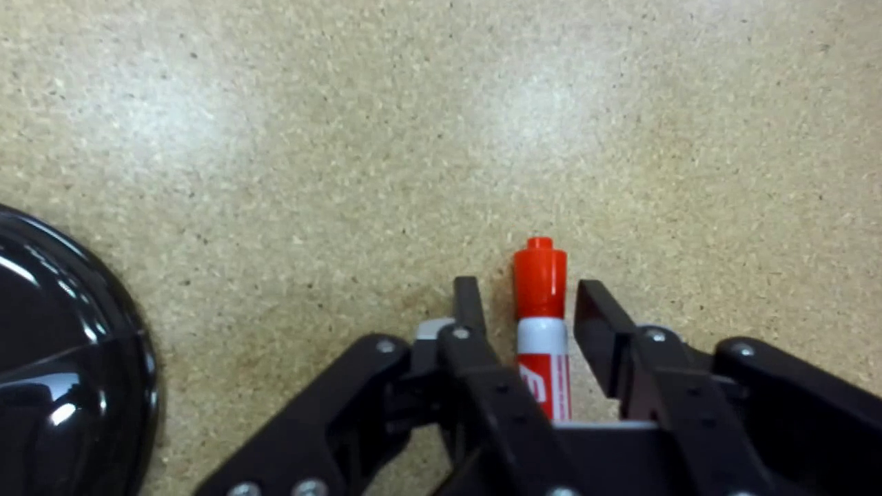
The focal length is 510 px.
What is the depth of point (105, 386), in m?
0.131
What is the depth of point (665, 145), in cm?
22.0
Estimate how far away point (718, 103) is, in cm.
23.5
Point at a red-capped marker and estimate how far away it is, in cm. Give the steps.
Pixel: (540, 260)
Endpoints: (517, 329), (565, 328)
Size in pixels = √((565 - 517)² + (329 - 328)²) = 48 px
Real size ≈ 1.6 cm
Depth = focal length · real size / size in pixels = 510 · 1.6 / 48 = 17.0 cm
